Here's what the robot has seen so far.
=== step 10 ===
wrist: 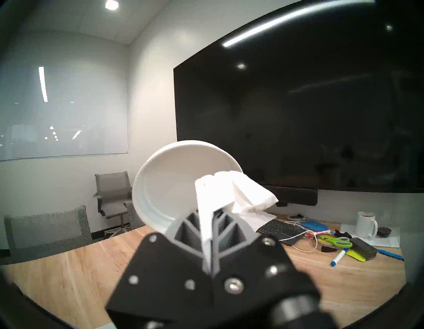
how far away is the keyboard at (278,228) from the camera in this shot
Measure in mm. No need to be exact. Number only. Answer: 738
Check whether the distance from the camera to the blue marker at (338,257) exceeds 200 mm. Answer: Yes.
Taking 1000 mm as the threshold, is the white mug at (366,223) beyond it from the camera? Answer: No.
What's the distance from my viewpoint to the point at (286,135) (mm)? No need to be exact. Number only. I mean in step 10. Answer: 766
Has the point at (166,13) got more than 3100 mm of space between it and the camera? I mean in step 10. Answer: No.
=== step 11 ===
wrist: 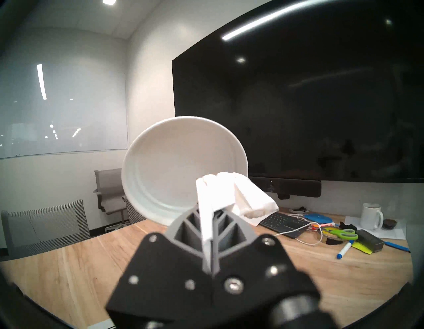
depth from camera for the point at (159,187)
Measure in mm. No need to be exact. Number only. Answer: 235
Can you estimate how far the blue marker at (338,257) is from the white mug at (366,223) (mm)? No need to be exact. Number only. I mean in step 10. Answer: 239
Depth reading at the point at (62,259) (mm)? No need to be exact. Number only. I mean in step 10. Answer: 509
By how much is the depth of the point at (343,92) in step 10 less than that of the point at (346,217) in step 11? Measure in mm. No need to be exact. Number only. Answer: 107
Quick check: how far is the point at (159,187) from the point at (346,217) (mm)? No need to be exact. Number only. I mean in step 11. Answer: 889
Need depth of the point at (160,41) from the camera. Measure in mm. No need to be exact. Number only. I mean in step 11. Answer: 1641
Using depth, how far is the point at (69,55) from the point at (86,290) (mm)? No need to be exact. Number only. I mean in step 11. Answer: 2816
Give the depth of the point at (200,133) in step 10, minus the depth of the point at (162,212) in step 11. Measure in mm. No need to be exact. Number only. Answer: 931
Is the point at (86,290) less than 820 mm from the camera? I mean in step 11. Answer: Yes.
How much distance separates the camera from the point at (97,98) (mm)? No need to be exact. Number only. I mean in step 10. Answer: 2116
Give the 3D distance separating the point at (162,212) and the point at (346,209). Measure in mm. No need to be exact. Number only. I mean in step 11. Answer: 881
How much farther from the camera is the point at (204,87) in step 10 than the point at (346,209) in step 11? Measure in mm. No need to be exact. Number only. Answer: 415
